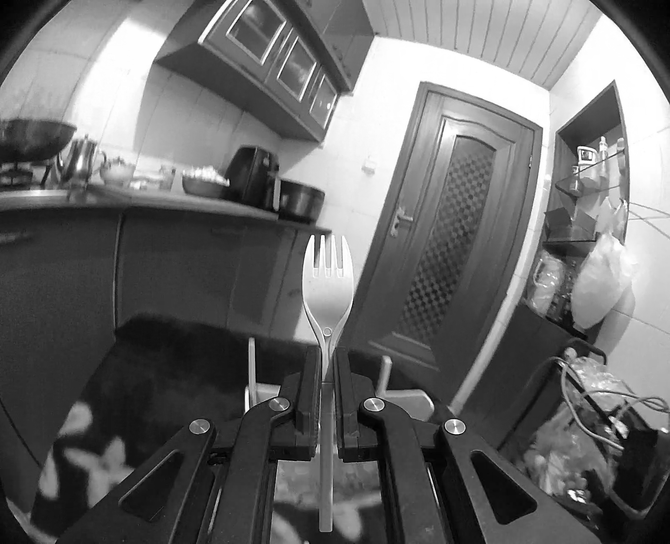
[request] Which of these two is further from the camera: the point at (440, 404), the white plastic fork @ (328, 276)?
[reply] The farther one is the point at (440, 404).
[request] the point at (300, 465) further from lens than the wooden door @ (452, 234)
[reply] No.
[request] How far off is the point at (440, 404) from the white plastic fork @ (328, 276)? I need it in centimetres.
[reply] roughly 41.1 cm
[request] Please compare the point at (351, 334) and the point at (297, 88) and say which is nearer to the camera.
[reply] That's the point at (297, 88).
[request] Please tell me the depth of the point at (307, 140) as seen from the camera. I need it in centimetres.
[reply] Its depth is about 148.0 cm.
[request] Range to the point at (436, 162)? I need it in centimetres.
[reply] Roughly 129.4 cm.
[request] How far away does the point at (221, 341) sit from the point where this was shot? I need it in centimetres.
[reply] Close to 42.1 cm.
